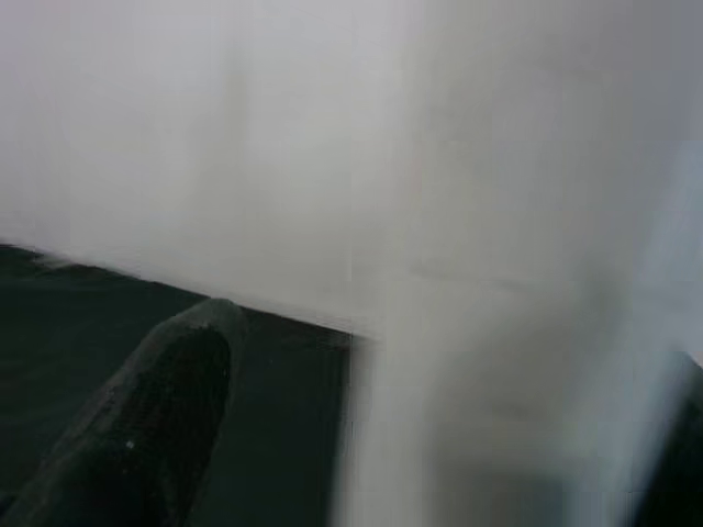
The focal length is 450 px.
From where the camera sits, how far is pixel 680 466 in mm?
75

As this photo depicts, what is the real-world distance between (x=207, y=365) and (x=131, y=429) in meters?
0.02

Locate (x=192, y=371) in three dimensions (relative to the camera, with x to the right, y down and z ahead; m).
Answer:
(-0.027, 0.018, 0.074)

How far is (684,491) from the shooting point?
0.08 m

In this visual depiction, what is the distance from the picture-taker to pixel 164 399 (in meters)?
0.07

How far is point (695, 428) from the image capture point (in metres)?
0.07

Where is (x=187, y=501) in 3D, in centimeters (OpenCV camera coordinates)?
(-2.5, 3.6, 6.6)

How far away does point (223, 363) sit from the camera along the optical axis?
80 millimetres

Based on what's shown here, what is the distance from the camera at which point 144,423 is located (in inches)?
2.42

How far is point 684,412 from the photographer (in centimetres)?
7.9

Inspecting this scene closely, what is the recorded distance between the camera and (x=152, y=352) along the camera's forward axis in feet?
0.24

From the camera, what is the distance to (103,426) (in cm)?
6.0

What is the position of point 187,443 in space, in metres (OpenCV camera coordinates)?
(-0.026, 0.028, 0.068)
